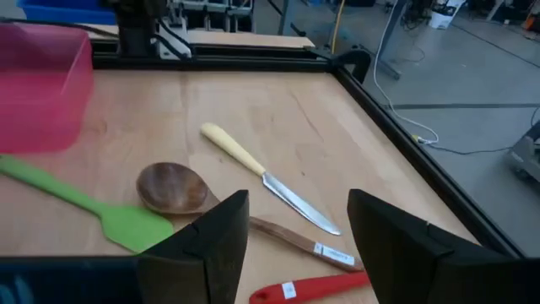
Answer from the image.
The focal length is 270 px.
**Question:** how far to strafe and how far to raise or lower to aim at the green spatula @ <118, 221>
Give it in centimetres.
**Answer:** 15.0 cm to the left, then 8.9 cm down

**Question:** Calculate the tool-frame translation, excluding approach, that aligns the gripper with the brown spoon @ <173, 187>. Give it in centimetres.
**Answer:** 10.8 cm to the left, then 7.1 cm down

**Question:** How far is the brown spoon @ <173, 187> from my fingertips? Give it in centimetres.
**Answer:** ~19.5 cm

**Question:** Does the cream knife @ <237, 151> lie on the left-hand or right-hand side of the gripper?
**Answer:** left

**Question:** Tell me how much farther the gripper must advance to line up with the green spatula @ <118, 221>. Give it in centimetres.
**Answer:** ~11.4 cm

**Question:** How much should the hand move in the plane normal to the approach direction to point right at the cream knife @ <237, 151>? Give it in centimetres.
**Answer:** 5.2 cm to the left, then 5.9 cm down

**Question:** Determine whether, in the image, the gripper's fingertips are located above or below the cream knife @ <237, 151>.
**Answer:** below

